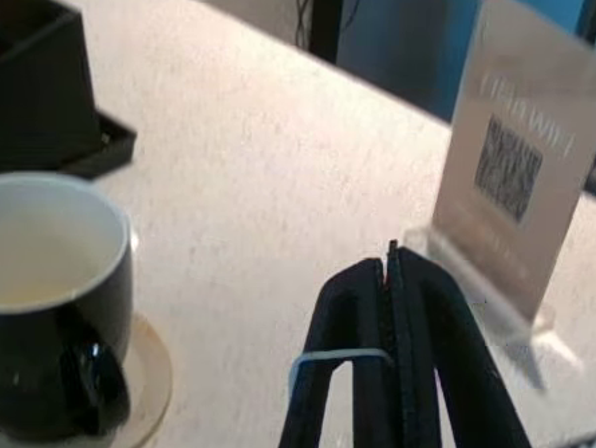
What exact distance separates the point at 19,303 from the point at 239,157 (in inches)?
9.23

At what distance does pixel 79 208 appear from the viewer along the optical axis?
39.0 cm

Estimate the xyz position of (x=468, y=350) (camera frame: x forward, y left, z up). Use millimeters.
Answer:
(107, -21, -16)

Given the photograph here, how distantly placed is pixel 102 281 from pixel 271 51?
1.349 ft

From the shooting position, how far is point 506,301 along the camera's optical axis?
0.479 meters

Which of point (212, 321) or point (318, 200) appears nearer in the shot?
point (212, 321)

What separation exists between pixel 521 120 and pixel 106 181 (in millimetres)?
267

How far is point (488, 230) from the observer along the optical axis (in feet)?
1.588

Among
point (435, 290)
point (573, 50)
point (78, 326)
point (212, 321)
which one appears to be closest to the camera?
point (435, 290)

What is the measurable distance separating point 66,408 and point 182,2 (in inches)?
19.12

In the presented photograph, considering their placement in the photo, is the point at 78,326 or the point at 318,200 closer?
the point at 78,326

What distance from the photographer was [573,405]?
0.430 meters

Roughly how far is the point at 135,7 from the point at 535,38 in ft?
1.422

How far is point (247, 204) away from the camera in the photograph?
0.551 meters

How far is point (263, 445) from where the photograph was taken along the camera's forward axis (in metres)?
0.401

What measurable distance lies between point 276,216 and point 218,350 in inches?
4.75

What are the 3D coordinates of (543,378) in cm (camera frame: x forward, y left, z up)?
(44.3, -12.8, -8.1)

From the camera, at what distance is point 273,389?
0.430 metres

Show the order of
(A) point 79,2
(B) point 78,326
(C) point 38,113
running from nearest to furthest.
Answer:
(B) point 78,326
(C) point 38,113
(A) point 79,2

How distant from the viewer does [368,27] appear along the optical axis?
6.675 ft

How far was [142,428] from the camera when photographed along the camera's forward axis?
1.319 ft

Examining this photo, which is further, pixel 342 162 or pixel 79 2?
pixel 79 2

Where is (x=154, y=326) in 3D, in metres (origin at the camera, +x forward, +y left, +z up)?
(0.461, 0.077, -0.056)
